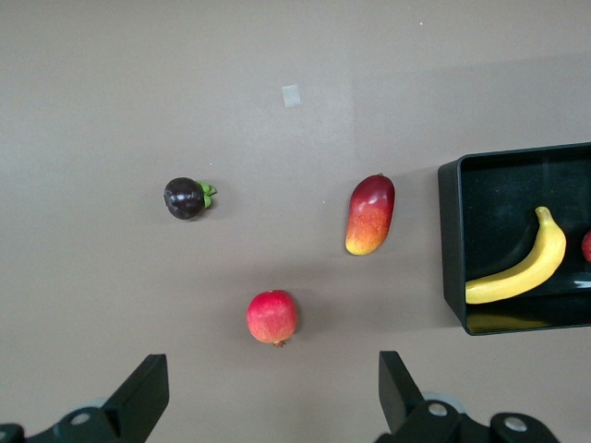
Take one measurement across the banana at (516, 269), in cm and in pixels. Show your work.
Actual span ≈ 15.6 cm
Endpoints: (487, 302), (558, 226)
Span in the image = √((558 − 487)² + (302 − 226)²) = 104 px
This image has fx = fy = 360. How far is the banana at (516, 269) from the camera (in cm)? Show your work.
Depth = focal length × actual span ÷ span in the image = 360 × 15.6 ÷ 104 = 54.0 cm
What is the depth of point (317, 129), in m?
0.544
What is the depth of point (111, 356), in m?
0.610
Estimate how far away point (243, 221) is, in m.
0.568
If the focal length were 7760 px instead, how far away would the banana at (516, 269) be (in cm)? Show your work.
Depth = focal length × actual span ÷ span in the image = 7760 × 15.6 ÷ 104 = 1164.0 cm
